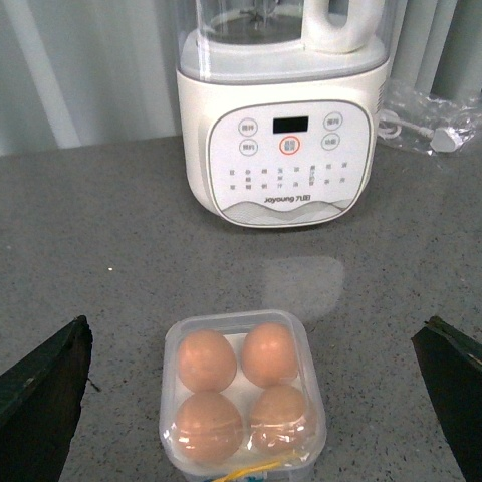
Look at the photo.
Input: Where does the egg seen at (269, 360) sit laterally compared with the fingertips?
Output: right: 2.5 cm
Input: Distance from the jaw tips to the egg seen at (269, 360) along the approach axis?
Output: 10.9 cm
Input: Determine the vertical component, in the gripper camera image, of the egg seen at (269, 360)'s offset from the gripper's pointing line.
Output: down: 12.3 cm
